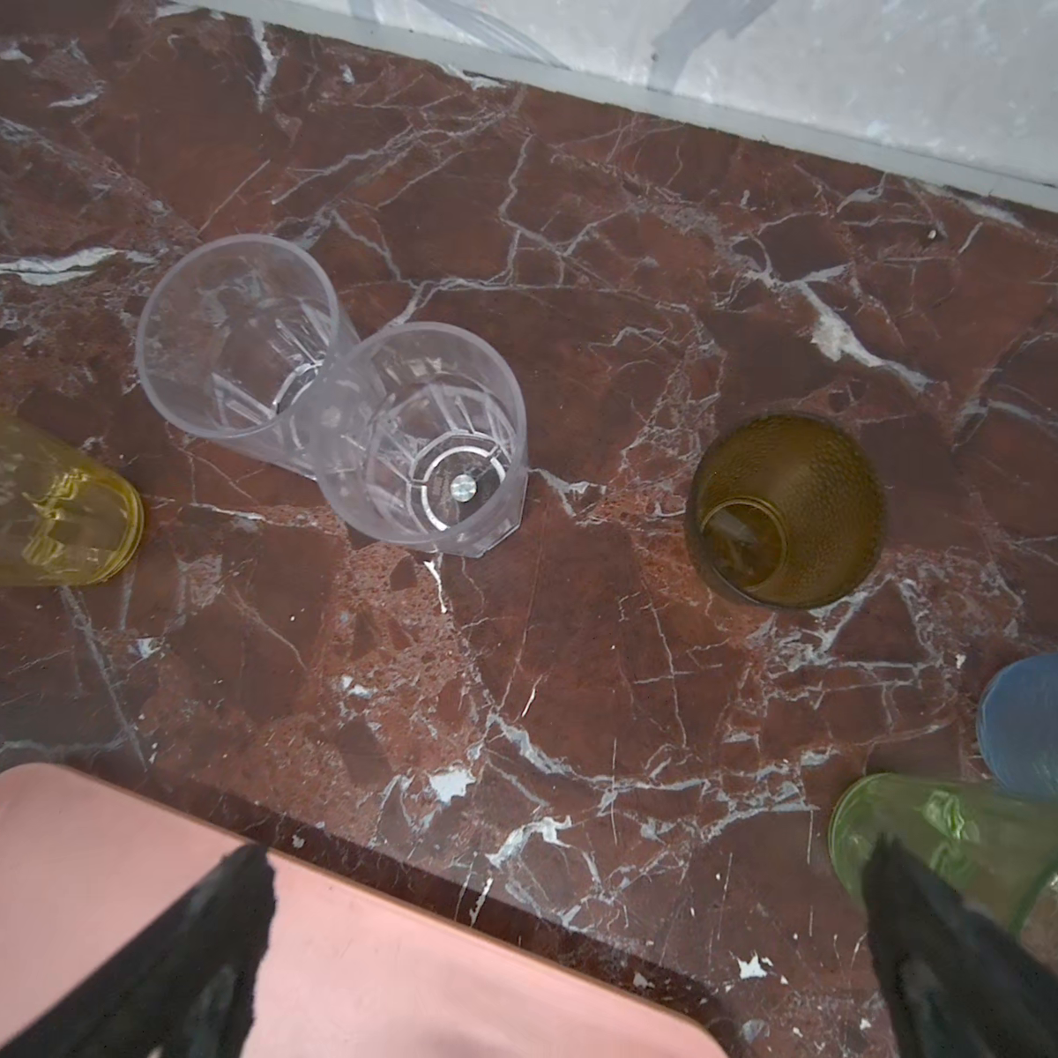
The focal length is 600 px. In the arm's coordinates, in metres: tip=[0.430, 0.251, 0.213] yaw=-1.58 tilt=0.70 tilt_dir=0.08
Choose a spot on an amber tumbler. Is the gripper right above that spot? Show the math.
Amber tumbler: at (786, 513)
Spot straight below the gripper: (585, 745)
Offset right in the image ~ 0.102 m
Offset up in the image ~ 0.104 m
Image right, in the arm's axes = (cos(yaw), sin(yaw)) = (cos(-1.58), sin(-1.58)) = (-0.009, -1.000)
Image up, in the arm's axes = (-sin(yaw), cos(yaw)) = (1.000, -0.009)
Move = offset right * image right + offset up * image up = 0.102 * (-0.009, -1.000) + 0.104 * (1.000, -0.009) = (0.103, -0.103) m
Target = tip + move = (0.430, 0.251) + (0.103, -0.103) = (0.533, 0.148) m
Distance to move = sqrt(0.103**2 + (-0.103)**2) = 0.146 m
Lined up (within 0.02 m)? 0.146 >= 0.02, so no
